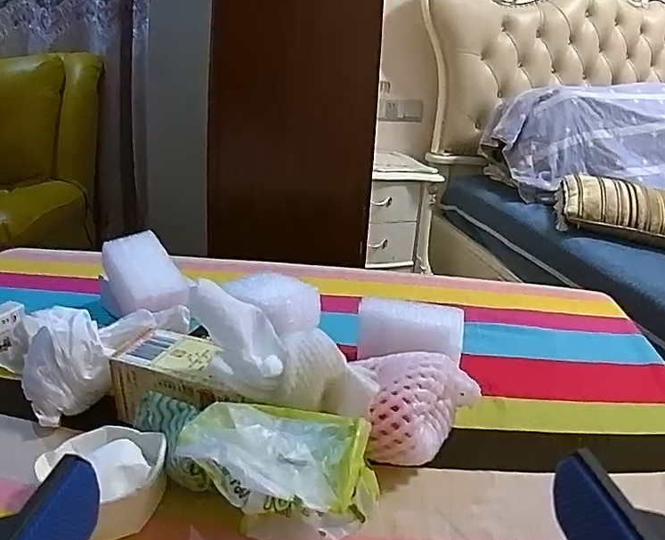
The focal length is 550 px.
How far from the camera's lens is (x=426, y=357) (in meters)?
0.349

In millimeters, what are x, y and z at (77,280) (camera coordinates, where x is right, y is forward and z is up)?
(-292, 585, -9)

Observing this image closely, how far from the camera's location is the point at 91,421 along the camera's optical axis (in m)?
0.352

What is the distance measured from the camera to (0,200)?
44.53 inches

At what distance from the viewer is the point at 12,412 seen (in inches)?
13.71

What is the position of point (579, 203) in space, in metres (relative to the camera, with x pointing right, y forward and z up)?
(0.663, 1.373, 0.187)

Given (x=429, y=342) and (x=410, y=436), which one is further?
(x=429, y=342)

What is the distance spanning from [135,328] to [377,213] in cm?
149.5

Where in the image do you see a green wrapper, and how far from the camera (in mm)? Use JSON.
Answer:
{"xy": [279, 459], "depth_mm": 250}

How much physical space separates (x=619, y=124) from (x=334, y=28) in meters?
1.301

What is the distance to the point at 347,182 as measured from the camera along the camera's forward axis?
913 mm

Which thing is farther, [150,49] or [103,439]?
[150,49]

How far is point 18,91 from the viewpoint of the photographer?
1.414 meters

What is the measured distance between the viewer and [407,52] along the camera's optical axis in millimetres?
2008

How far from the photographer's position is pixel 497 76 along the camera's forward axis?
1.993 m

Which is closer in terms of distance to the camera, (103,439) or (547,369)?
(103,439)

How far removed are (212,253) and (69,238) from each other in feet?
2.221

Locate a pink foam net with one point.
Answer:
(409, 406)

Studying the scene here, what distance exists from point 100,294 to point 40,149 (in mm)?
1215
